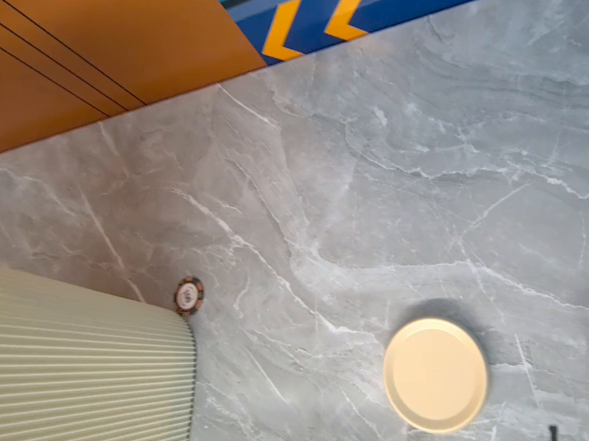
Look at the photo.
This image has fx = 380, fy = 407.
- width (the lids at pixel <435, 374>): 3 in
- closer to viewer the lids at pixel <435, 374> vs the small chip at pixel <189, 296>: the lids
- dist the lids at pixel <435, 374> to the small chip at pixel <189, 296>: 11 in
